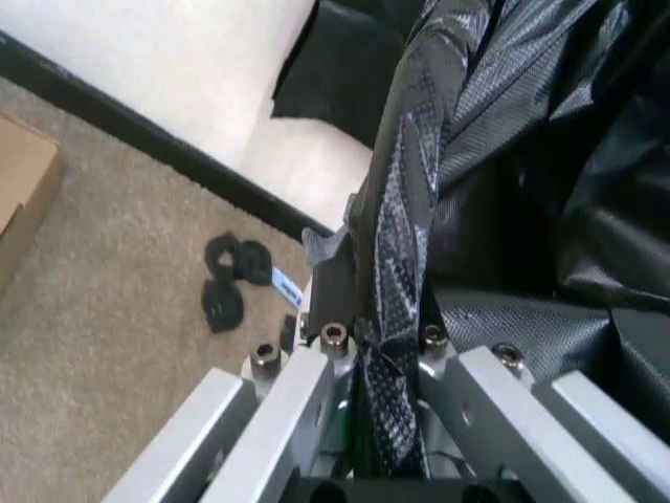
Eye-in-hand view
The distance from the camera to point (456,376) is 8.1 centimeters.
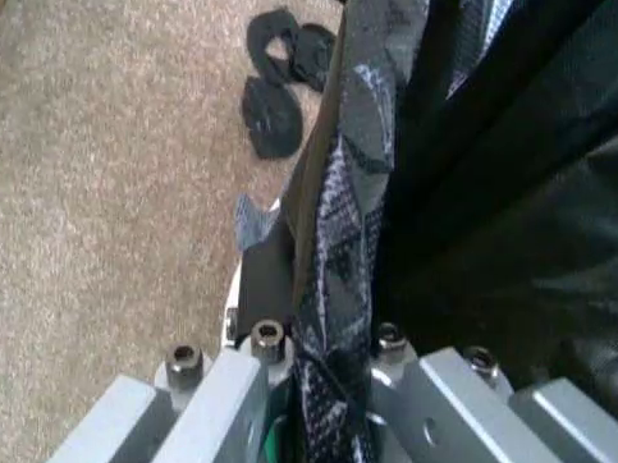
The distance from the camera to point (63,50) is 31.4 centimeters.
